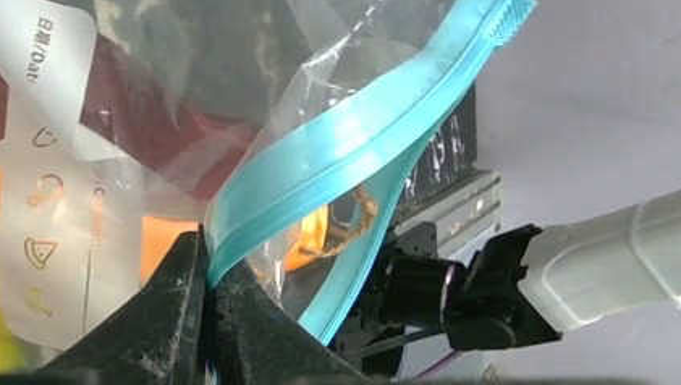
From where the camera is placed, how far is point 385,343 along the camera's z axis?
2.056 ft

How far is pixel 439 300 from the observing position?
58.4 cm

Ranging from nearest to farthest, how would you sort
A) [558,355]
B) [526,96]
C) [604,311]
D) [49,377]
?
[49,377]
[604,311]
[526,96]
[558,355]

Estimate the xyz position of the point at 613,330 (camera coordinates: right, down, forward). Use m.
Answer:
(0.298, 0.153, 0.846)

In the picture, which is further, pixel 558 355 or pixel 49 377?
pixel 558 355

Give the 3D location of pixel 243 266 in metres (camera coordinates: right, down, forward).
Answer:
(-0.017, 0.012, 0.118)

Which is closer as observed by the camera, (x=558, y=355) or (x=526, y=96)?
(x=526, y=96)

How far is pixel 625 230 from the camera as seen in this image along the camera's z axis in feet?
1.587

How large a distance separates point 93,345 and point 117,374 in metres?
0.011

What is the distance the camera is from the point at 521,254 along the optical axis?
54.3 centimetres

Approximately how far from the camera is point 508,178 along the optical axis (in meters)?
0.859

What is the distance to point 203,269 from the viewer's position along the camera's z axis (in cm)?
11.7

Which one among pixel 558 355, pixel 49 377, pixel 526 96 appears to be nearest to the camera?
pixel 49 377

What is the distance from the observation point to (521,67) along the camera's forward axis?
80.9 cm

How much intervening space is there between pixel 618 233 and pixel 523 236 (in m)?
0.080

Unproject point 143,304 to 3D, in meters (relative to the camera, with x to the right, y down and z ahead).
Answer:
(-0.028, 0.016, 0.099)

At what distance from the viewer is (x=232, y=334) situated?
90 millimetres

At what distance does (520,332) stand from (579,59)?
1.180 feet

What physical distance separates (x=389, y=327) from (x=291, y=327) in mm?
544

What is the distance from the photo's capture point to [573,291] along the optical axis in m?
0.514

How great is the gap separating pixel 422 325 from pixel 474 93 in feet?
1.014

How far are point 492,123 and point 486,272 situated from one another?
12.86 inches
